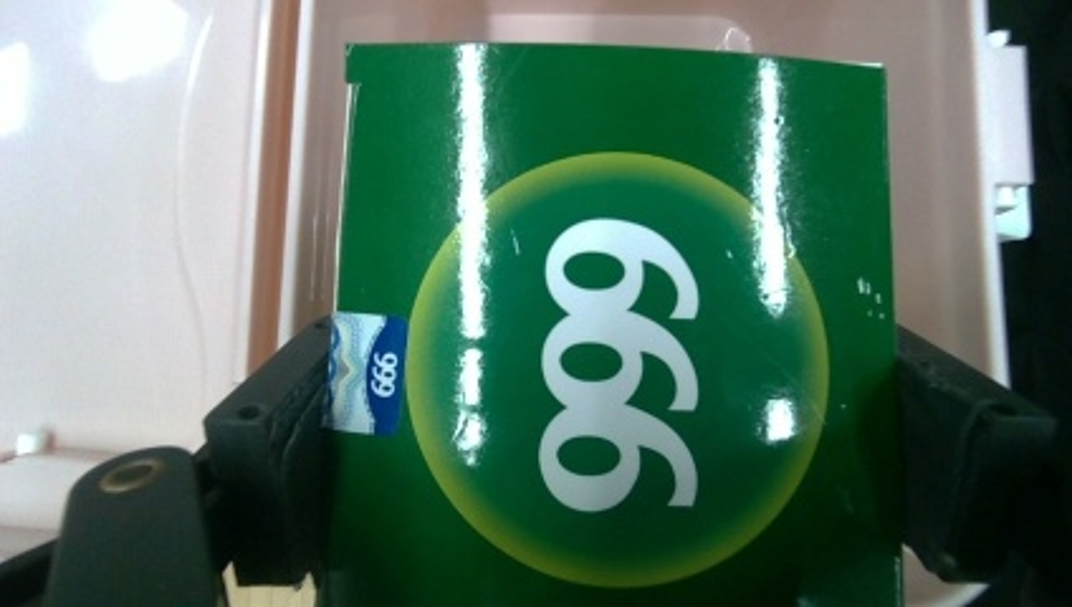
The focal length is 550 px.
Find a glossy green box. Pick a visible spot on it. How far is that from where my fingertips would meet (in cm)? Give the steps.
Where the fingertips would meet: pixel (583, 340), depth ≈ 11.4 cm
Glossy green box: pixel (608, 330), depth ≈ 7.3 cm
Ahead = object depth − fingertip depth = 7.3 − 11.4 = -4.1 cm
Right of the fingertips ≈ 0.0 cm
Down from the fingertips ≈ -0.4 cm
Distance = √(ahead² + right² + down²) = √((-4.1)² + 0.0² + (-0.4)²) = 4.1 cm
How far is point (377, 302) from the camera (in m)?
0.075
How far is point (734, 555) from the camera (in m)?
0.072
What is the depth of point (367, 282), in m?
0.075
